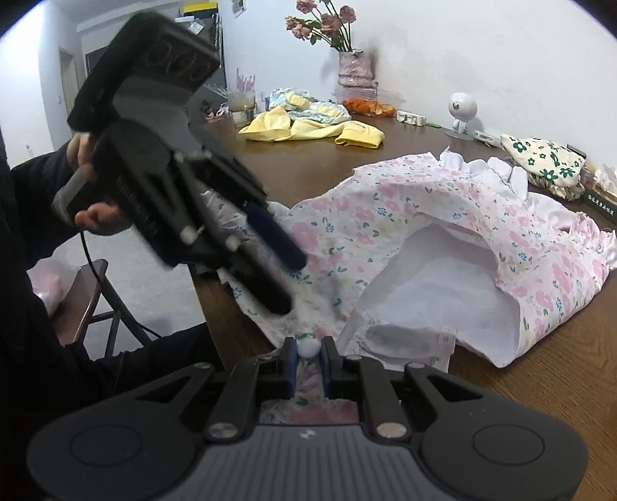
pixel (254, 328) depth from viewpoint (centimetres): 19.3
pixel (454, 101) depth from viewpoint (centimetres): 58.3
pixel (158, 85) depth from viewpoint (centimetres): 13.3
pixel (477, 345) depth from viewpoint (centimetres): 15.8
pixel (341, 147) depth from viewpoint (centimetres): 51.6
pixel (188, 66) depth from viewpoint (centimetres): 13.9
